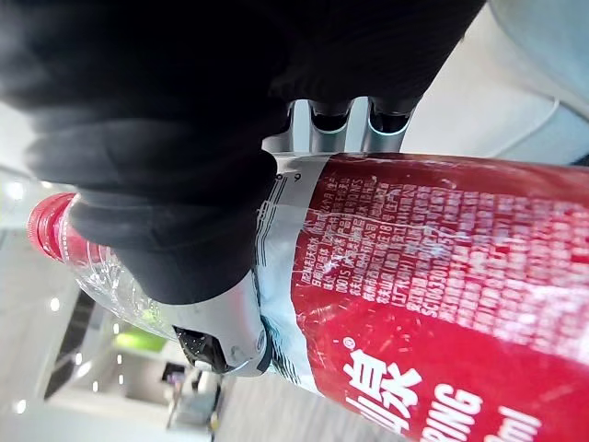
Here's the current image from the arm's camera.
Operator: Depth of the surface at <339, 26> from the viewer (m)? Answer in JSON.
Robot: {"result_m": 0.053}
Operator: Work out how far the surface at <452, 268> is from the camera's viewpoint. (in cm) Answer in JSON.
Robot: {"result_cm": 7.6}
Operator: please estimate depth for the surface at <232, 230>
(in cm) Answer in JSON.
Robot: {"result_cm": 6.2}
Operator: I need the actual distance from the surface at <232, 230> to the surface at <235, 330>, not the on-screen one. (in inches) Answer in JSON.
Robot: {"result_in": 1.4}
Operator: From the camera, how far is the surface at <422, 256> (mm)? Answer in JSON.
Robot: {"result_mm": 79}
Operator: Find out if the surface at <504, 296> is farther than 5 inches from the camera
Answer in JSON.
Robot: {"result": false}
